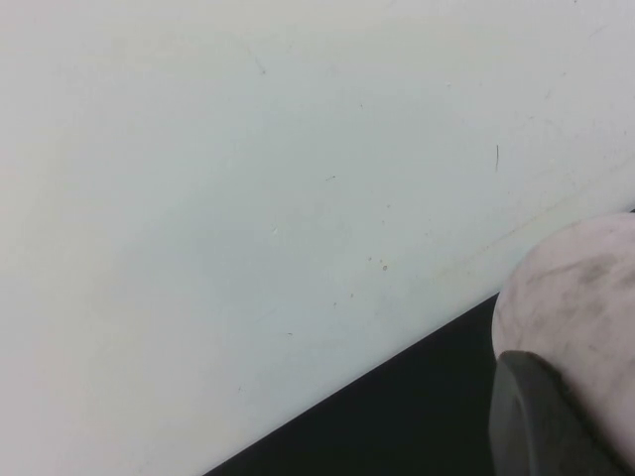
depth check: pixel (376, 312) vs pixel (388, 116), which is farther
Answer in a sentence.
Pixel (376, 312) is deeper.
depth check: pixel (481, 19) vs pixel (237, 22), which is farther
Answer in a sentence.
Pixel (481, 19) is deeper.
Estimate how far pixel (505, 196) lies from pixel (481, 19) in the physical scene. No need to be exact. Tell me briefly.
Straight line: 176 millimetres.
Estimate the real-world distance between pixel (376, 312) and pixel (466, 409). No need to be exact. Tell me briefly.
Around 125 millimetres, point to point.
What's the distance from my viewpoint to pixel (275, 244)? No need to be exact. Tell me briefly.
538 millimetres.
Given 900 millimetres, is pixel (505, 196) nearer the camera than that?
yes
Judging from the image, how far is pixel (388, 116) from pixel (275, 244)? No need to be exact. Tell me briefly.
Roughly 150 millimetres.
